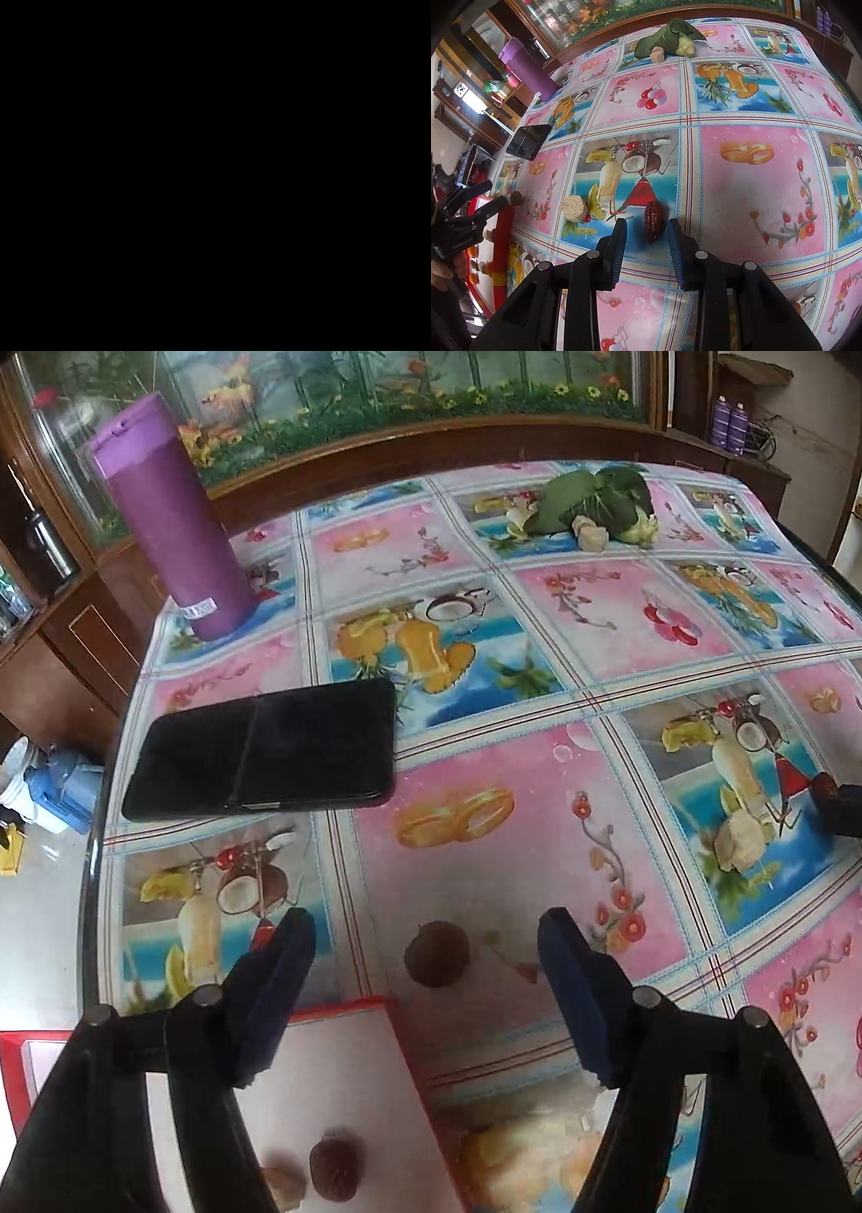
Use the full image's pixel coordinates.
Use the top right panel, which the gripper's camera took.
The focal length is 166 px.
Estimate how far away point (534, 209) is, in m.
0.199
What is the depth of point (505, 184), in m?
0.273
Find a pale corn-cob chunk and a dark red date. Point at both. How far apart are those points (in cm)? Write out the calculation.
Pale corn-cob chunk: at (573, 208), depth ≈ 15.3 cm
Dark red date: at (653, 221), depth ≈ 12.9 cm
Offset across the image ≈ 7.8 cm
Depth offset = 15.3 − 12.9 = 2.4 cm
Straight-line distance = √(offset across the image² + depth offset²) = √(7.8² + 2.4²) = 8.2 cm
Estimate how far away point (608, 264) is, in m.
0.075
